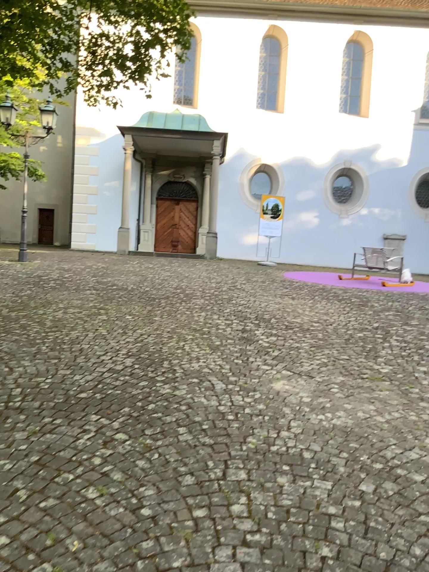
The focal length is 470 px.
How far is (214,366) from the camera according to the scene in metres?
4.35

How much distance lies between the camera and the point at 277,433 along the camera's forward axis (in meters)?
2.99

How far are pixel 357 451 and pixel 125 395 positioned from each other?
1.65 m

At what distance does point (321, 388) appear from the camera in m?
3.92

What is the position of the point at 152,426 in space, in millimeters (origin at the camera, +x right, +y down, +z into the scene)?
(-387, 923, 2975)

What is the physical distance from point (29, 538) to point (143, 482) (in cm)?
59

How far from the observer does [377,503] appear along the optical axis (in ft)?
7.40

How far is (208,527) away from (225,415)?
1.21 metres

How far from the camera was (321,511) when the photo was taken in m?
2.17

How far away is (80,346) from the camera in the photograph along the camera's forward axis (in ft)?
15.2

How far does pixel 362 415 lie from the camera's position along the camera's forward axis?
11.0ft

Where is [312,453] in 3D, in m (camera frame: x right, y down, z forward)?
(0.57, 1.00, 2.74)

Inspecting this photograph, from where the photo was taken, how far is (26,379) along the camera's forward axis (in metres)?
3.66

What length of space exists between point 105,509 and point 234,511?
1.89ft

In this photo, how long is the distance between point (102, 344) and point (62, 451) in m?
2.19

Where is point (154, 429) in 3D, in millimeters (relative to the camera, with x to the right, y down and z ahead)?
(-369, 927, 2943)

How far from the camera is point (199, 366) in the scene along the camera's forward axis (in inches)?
169
